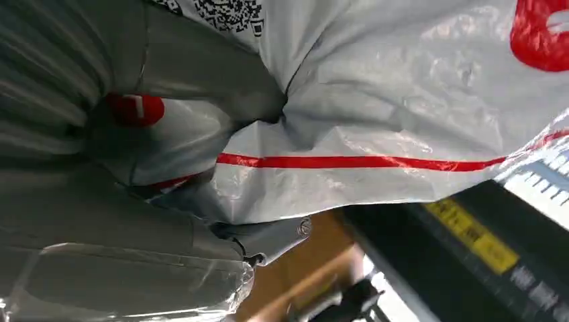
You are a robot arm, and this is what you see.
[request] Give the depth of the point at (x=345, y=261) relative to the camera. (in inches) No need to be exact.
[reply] Somewhere near 16 inches.
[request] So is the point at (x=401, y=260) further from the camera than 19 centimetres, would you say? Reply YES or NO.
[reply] YES
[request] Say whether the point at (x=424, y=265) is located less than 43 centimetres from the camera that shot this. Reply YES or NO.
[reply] YES
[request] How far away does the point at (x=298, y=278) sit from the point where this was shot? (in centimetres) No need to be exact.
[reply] It's roughly 38 centimetres from the lens.
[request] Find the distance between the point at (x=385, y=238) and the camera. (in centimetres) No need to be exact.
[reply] It's about 25 centimetres away.
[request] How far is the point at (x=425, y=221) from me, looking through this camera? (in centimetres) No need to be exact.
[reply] Close to 25 centimetres.
